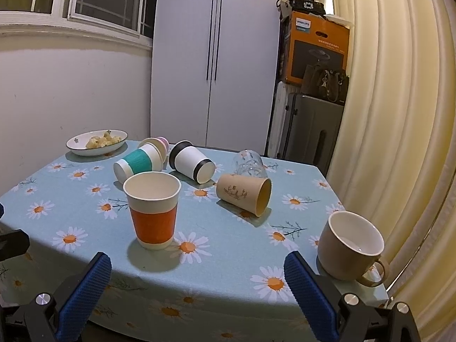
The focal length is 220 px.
Prompt: To focus on the teal-banded cup seen at (146, 157) instead of the beige cup seen at (351, 234), should a photographer set the lens farther or nearer?
Response: farther

Prompt: To widen the gap between the beige cup seen at (351, 234) and the teal-banded cup seen at (146, 157) by moving only the teal-banded cup seen at (146, 157), should it be shoved left or right in the image?
Response: left

Prompt: To widen the gap between the teal-banded cup seen at (146, 157) and the tan cup seen at (248, 192) by moving only the tan cup seen at (248, 192), should it be shoved left or right in the image?
Response: right

Prompt: Towing the beige cup seen at (351, 234) and the teal-banded cup seen at (146, 157) away from the lens together, is the teal-banded cup seen at (146, 157) the trailing one?
Response: no

Prompt: Which direction, right or left, in the image should the beige cup seen at (351, 234) be carried to place it onto the tan cup seen at (248, 192)?
Response: left

